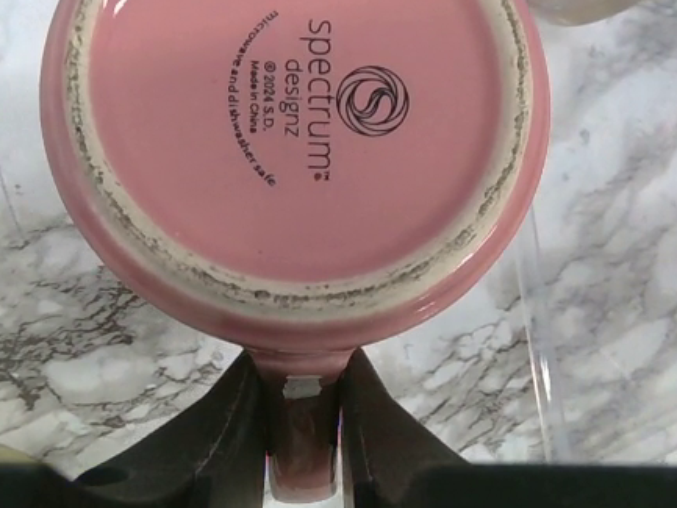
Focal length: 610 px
(1) Pixel (490, 505) and pixel (537, 224): which is further from the camera?
Solution: Pixel (537, 224).
(2) Which is the more distant of pixel (643, 214) and pixel (325, 27)?
Solution: Pixel (643, 214).
(3) Which is farther out, pixel (191, 144) or pixel (648, 411)?
Solution: Pixel (648, 411).
(4) I'd like the distance from the camera to pixel (499, 302).
Solution: Approximately 31.3 cm.
(5) Estimate the real-world distance between pixel (490, 505) and pixel (325, 27).
Solution: Approximately 8.4 cm.
